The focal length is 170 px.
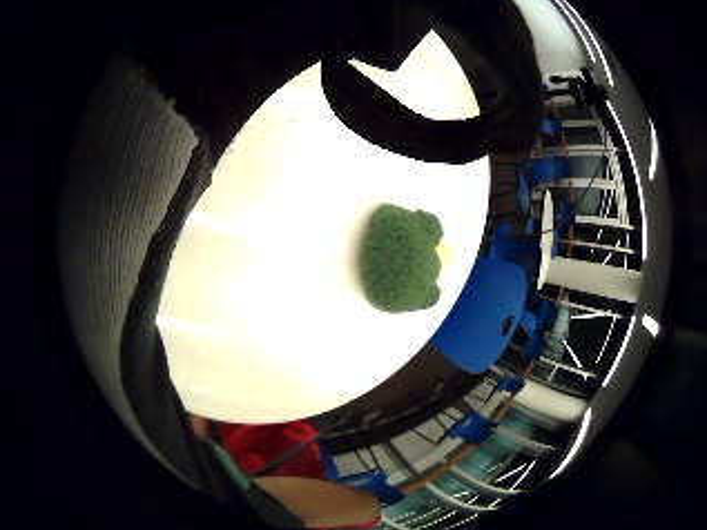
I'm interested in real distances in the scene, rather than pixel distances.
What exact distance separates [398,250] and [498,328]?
573 mm

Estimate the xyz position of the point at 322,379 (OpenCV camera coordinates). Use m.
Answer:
(-0.051, 0.186, 0.239)

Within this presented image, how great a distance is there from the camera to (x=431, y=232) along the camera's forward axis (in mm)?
179

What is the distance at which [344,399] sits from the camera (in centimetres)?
27.5

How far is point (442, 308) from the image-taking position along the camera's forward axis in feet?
1.048

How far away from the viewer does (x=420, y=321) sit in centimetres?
29.8

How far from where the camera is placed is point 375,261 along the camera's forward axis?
0.583 feet

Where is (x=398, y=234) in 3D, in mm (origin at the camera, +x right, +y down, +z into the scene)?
(45, -30, 165)

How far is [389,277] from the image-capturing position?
0.555 ft

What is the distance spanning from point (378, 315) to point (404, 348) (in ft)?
0.399

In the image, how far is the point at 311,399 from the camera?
0.239m

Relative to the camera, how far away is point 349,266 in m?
0.205

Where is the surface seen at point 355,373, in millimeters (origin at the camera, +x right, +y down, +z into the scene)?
(3, 190, 266)

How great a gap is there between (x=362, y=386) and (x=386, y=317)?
0.525ft

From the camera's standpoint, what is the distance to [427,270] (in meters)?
0.167

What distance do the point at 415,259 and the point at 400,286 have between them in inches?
1.23
